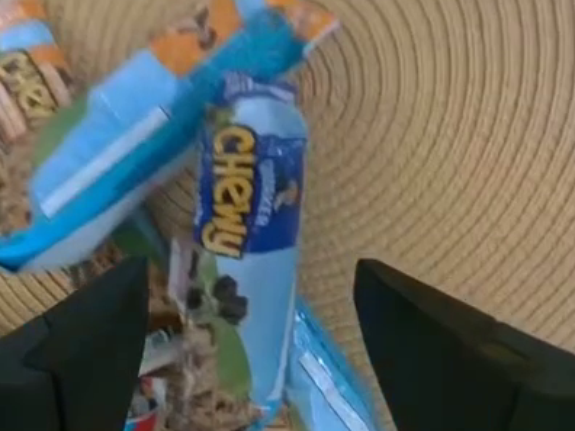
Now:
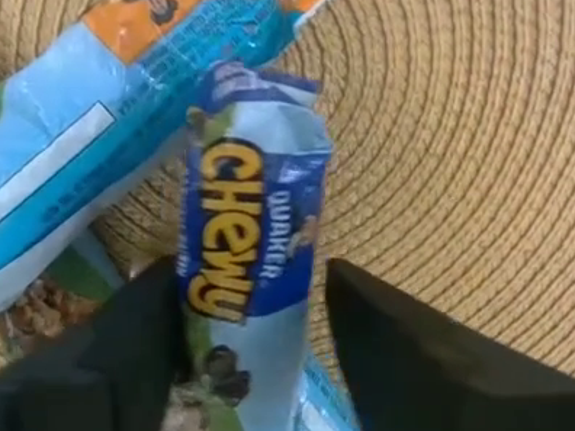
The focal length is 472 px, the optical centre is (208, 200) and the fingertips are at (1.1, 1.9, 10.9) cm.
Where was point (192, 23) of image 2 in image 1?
[227, 49]
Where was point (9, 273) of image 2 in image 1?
[88, 229]
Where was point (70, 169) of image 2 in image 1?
[135, 153]
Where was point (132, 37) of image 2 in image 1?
[183, 58]
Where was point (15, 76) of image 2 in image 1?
[95, 85]
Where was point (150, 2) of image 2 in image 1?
[197, 33]
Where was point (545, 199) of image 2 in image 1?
[511, 196]
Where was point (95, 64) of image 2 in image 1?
[155, 78]
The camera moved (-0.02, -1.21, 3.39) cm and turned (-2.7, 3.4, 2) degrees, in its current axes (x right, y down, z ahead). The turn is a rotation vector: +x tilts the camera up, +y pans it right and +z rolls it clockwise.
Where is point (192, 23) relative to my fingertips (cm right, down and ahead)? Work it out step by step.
Match in image 1: (227, 49)
Lens distortion: small
Corrected for the turn = (227, 49) rotated by (2.7, -3.4, -2) degrees = (193, 24)
Parallax in x = 193 - 192 = 1 px, too small to triangulate
Depth by eye ~ 10.2 cm
Right of the camera = (x - centre x) * depth / focal length = (192 - 208) * 10.2 / 472 = -0.3 cm
Down from the camera = (y - centre y) * depth / focal length = (23 - 200) * 10.2 / 472 = -3.8 cm
From the fingertips = (right, down, depth) - fingertips = (-0.3, -3.8, 10.2) - (1.1, 1.9, 10.9) = (-1.4, -5.7, -0.7) cm
Between the fingers? no
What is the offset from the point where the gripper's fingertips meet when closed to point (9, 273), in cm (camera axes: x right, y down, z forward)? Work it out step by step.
Match in image 1: (88, 229)
Lens distortion: small
Corrected for the turn = (88, 229) rotated by (2.7, -3.4, -2) degrees = (59, 212)
Parallax in y = 212 - 273 = -61 px
Pixels from centre = 212 - 200 = 12 px
Depth = (focal length * move down - pixels from centre * move ahead) / parallax = (472 * (-1.21) - 12 * 3.39) / (-61) = (-571.12 - 40.68) / (-61) = -611.8 / (-61) = 10.0 cm
Right of the camera = (x - centre x) * depth / focal length = (9 - 208) * 10.0 / 472 = -4.2 cm
Down from the camera = (y - centre y) * depth / focal length = (273 - 200) * 10.0 / 472 = 1.5 cm
From the fingertips = (right, down, depth) - fingertips = (-4.2, 1.5, 10.0) - (1.1, 1.9, 10.9) = (-5.3, -0.4, -0.9) cm
Between the fingers? no
